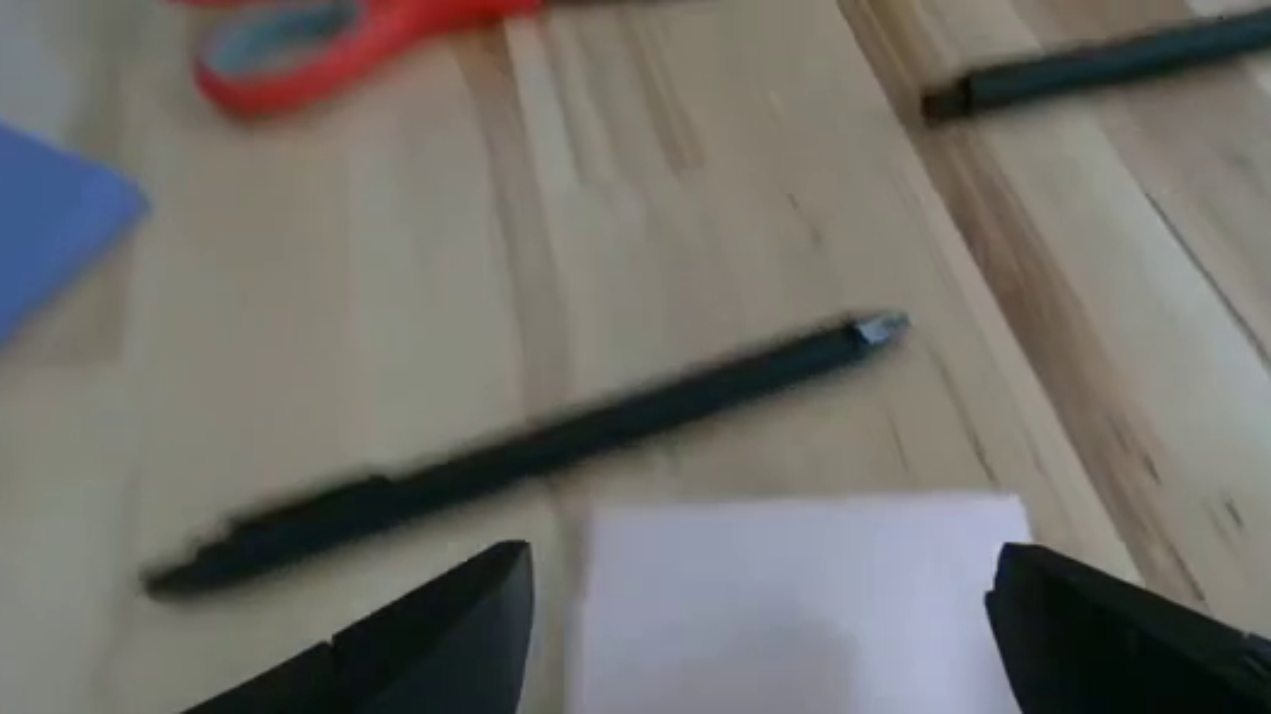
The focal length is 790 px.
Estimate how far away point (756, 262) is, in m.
0.17
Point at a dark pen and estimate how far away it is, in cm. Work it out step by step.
Position in the image: (354, 509)
Edge pixels: (145, 581), (907, 318)
Size in pixels = sqrt((907 - 145)^2 + (581 - 318)^2) = 806 px
Actual size: about 14.8 cm
Depth = focal length * actual size / size in pixels = 790 * 14.8 / 806 = 14.5 cm
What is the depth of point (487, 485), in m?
0.14
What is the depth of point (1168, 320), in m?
0.16
